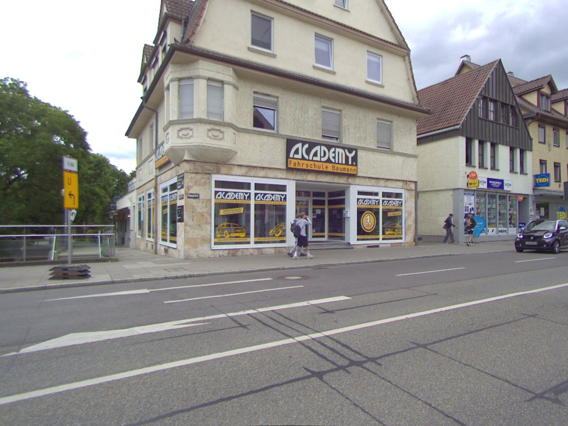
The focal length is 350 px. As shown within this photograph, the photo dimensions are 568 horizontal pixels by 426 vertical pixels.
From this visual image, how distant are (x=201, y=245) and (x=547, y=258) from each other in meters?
12.2

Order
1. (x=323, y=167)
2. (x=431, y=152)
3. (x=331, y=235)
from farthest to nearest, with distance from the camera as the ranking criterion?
(x=431, y=152), (x=331, y=235), (x=323, y=167)

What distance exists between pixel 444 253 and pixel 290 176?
7202 millimetres

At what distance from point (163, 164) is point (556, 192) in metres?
28.7

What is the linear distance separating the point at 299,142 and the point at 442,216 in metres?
11.9

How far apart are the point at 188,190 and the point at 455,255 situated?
10594mm

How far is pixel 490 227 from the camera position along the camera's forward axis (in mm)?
23016

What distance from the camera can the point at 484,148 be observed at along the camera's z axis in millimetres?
22553

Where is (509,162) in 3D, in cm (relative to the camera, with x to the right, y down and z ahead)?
(1601, -348, 2455)

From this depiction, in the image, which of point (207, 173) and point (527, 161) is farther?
point (527, 161)

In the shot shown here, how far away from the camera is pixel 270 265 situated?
11.0m

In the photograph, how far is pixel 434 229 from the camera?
73.1ft

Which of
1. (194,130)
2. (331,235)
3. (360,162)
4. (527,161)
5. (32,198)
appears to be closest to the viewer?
(194,130)

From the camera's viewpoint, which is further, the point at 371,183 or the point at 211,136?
the point at 371,183

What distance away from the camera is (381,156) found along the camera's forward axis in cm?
1781

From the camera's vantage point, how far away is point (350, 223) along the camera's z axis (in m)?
16.7

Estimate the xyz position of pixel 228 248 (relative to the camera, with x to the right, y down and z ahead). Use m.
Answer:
(-2.14, 1.33, 13.54)

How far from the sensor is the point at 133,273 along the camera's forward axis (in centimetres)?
910

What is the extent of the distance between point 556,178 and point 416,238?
14877 millimetres

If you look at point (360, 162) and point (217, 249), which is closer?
point (217, 249)

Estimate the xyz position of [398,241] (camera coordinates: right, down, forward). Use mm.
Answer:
(6003, 1428, 18292)

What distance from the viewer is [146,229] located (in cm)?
2004

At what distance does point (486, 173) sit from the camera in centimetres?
2259
